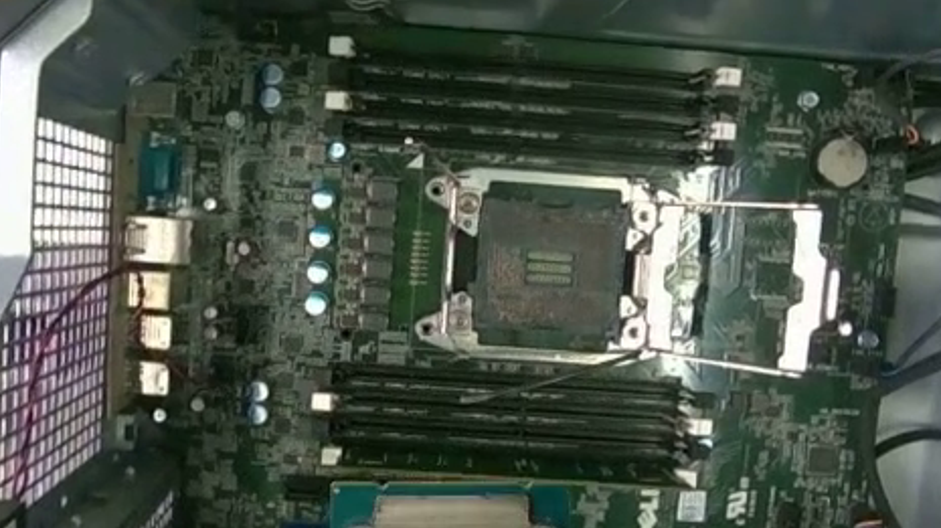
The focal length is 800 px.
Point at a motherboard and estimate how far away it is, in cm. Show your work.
Position in the image: (591, 268)
Edge pixels: (134, 337), (881, 361)
Size in pixels = √((881 − 134)² + (361 − 337)²) = 747 px
Physical size ≈ 30.4 cm
Distance from the camera = focal length × physical size / size in pixels = 800 × 30.4 / 747 = 32.6 cm
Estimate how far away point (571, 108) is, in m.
0.321
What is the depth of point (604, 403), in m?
0.328
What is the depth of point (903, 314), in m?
0.345
